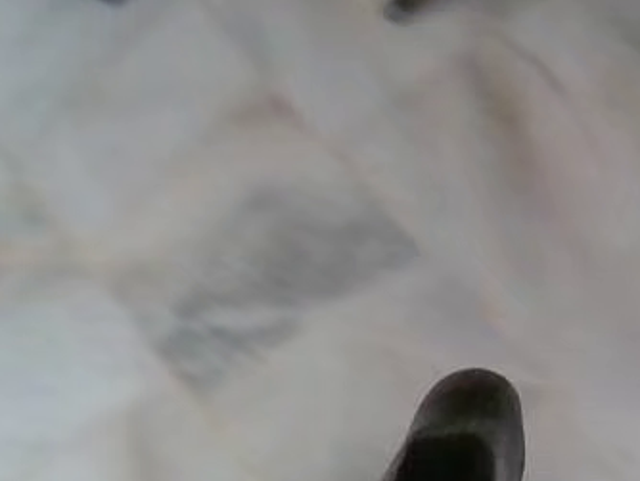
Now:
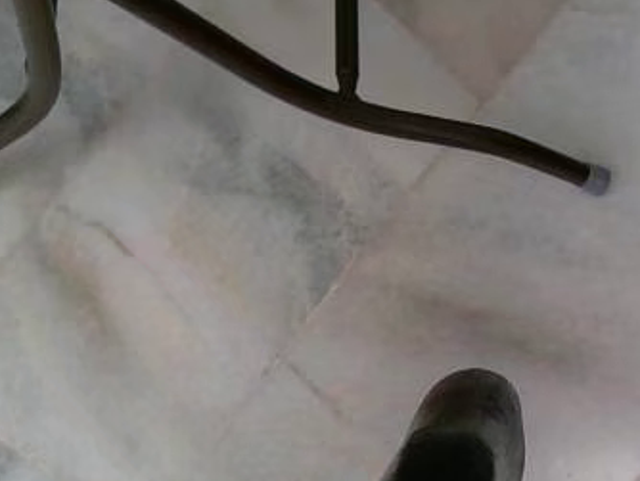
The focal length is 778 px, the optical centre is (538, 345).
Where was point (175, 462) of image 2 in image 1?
[566, 292]
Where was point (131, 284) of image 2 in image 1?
[555, 119]
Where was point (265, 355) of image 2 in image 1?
out of view
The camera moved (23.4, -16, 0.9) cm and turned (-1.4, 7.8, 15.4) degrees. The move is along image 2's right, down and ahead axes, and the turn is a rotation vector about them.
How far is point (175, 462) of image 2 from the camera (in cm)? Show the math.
In image 1: (566, 292)
Lens distortion: small
Without the rotation = (566, 292) rotated by (1.4, -7.8, -15.4) degrees = (443, 281)
Parallax in x = 443 - 175 = 268 px
Pixels from centre = 443 - 538 = -95 px
Depth = (focal length * move right - pixels from centre * move ahead) / parallax = (778 * 23.4 - (-95) * 0.9) / 268 = (18205.2 - (-85.5)) / 268 = 18290.7 / 268 = 68.2 cm
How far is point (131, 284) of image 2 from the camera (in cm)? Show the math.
In image 1: (555, 119)
Lens distortion: small
Without the rotation = (555, 119) rotated by (1.4, -7.8, -15.4) degrees = (385, 114)
Parallax in x = 385 - 131 = 254 px
Pixels from centre = 385 - 538 = -153 px
Depth = (focal length * move right - pixels from centre * move ahead) / parallax = (778 * 23.4 - (-153) * 0.9) / 254 = (18205.2 - (-137.7)) / 254 = 18342.9 / 254 = 72.2 cm
